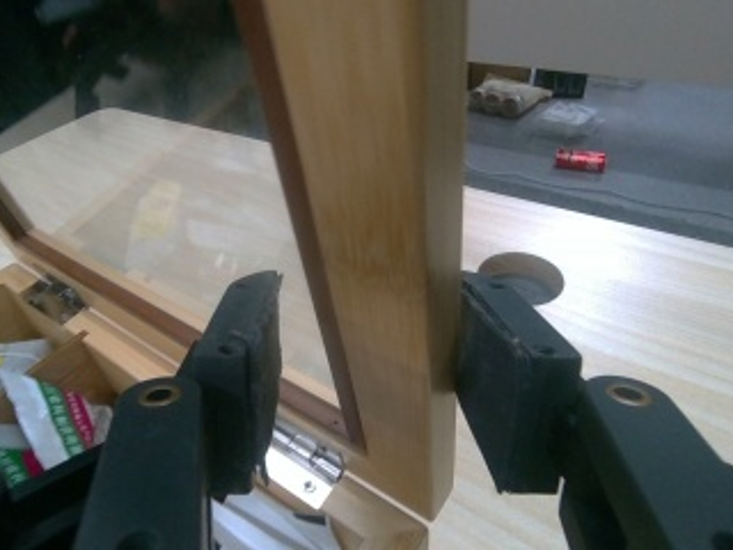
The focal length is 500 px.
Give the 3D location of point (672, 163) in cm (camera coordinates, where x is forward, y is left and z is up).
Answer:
(155.4, -89.7, 32.9)

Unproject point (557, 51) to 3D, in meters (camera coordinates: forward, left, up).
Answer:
(1.334, -0.491, 0.579)

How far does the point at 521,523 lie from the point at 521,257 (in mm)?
171

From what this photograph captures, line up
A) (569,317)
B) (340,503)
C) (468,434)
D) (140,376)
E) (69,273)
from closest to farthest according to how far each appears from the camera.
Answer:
(340,503)
(140,376)
(69,273)
(468,434)
(569,317)

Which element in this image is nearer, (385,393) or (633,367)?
(385,393)

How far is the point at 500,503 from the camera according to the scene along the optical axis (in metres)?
0.210

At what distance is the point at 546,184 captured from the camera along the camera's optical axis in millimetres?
1511

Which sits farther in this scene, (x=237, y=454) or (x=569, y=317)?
(x=569, y=317)

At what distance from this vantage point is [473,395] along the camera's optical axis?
0.089m

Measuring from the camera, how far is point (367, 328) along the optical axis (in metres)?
0.084

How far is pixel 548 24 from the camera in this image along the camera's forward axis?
130.5cm

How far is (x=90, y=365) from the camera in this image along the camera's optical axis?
0.195 m

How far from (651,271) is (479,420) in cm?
27.1

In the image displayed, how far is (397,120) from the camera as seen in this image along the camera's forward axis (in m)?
0.058

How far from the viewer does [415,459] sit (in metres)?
0.099

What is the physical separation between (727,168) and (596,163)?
0.358 metres

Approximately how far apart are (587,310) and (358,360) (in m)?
0.235
